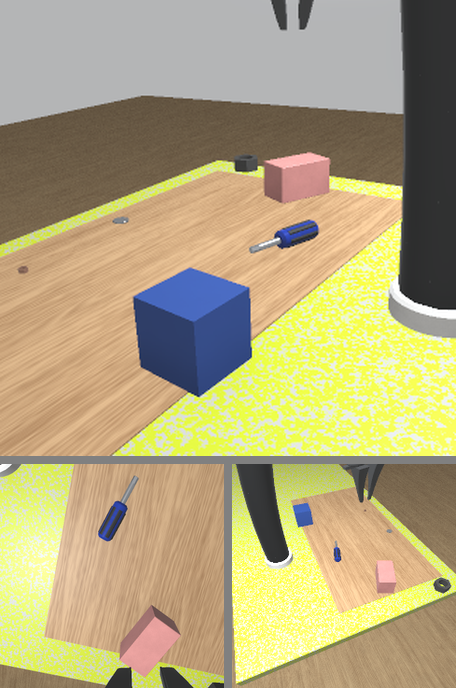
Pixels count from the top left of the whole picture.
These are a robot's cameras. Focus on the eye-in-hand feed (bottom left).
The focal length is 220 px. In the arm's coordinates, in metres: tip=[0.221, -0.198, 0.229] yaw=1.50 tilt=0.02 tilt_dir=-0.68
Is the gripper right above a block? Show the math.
Block: pixel (148, 641)
Spot straight below the gripper: (134, 580)
Offset right in the image ≈ 0.018 m
Offset up in the image ≈ -0.076 m
Image right, in the arm's axes = (cos(yaw), sin(yaw)) = (cos(1.50), sin(1.50)) = (0.071, 0.997)
Image up, in the arm's axes = (-sin(yaw), cos(yaw)) = (-0.997, 0.071)
Move = offset right × image right + offset up × image up = 0.018 × (0.071, 0.997) + (-0.076) × (-0.997, 0.071) = (0.077, 0.013) m
Target = tip + move = (0.221, -0.198) + (0.077, 0.013) = (0.298, -0.185) m
Distance to move = √(0.077² + 0.013²) = 0.078 m
Lined up (within 0.02 m)? 0.078 ≥ 0.02, so no
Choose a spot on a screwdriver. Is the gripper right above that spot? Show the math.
Screwdriver: pixel (115, 514)
Spot straight below the gripper: (134, 580)
Offset right in the image ≈ -0.026 m
Offset up in the image ≈ 0.097 m
Image right, in the arm's axes = (cos(yaw), sin(yaw)) = (cos(1.50), sin(1.50)) = (0.071, 0.997)
Image up, in the arm's axes = (-sin(yaw), cos(yaw)) = (-0.997, 0.071)
Move = offset right × image right + offset up × image up = -0.026 × (0.071, 0.997) + 0.097 × (-0.997, 0.071) = (-0.099, -0.019) m
Target = tip + move = (0.221, -0.198) + (-0.099, -0.019) = (0.122, -0.217) m
Distance to move = √((-0.099)² + (-0.019)²) = 0.101 m
Lined up (within 0.02 m)? 0.101 ≥ 0.02, so no
